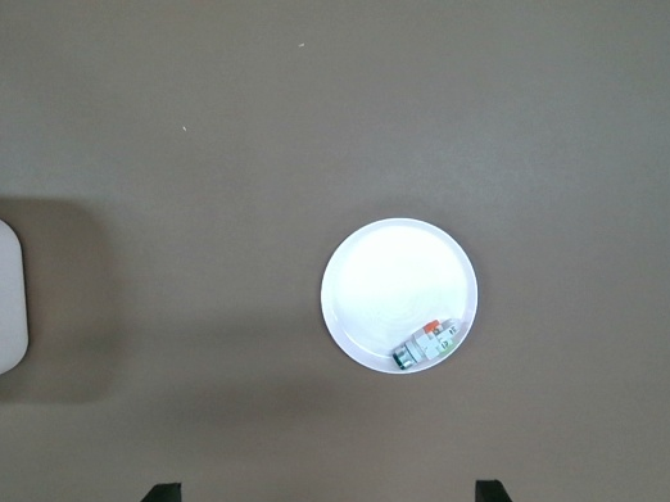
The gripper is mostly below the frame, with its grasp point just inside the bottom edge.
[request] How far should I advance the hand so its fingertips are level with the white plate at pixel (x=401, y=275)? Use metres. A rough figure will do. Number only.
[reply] 0.44
